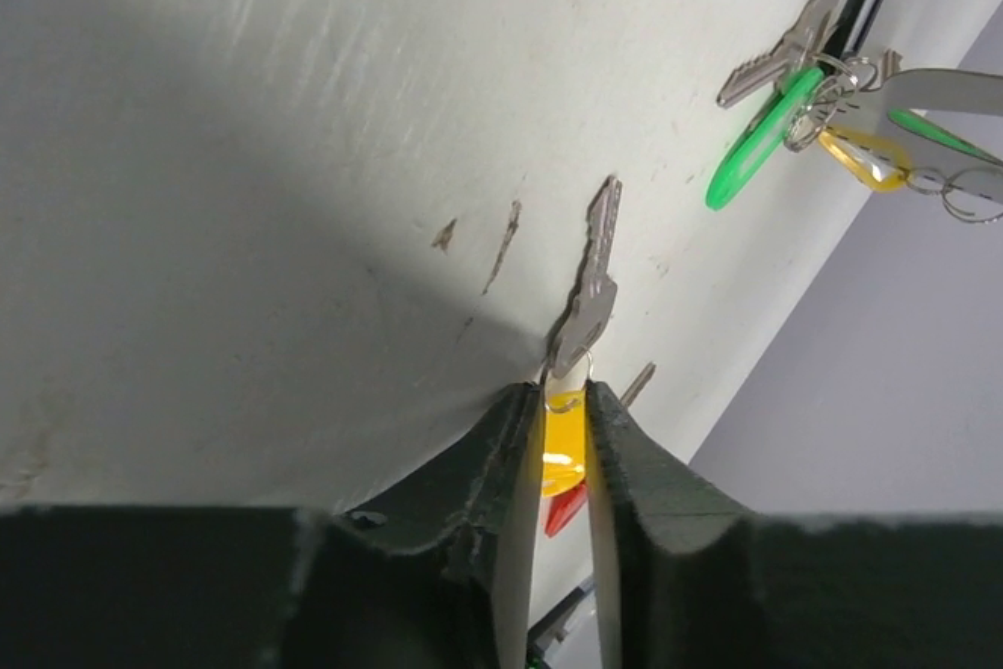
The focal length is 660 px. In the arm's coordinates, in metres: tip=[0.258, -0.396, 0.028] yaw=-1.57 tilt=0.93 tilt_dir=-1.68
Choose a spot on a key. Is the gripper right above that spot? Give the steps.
Key: pixel (589, 306)
Where the gripper would land: (533, 378)
Offset right in the picture ≈ 0.019 m
Offset up in the picture ≈ 0.009 m
Picture right, in the arm's axes = (cos(yaw), sin(yaw)) = (cos(-1.57), sin(-1.57)) = (0.001, -1.000)
Picture up, in the arm's axes = (-sin(yaw), cos(yaw)) = (1.000, 0.001)
Move = offset right * picture right + offset up * picture up = 0.019 * (0.001, -1.000) + 0.009 * (1.000, 0.001) = (0.009, -0.019) m
Target = tip + move = (0.258, -0.396) + (0.009, -0.019) = (0.267, -0.415) m
Length of the move = sqrt(0.009^2 + (-0.019)^2) = 0.021 m
Lined up (within 0.02 m)? 0.021 >= 0.02, so no
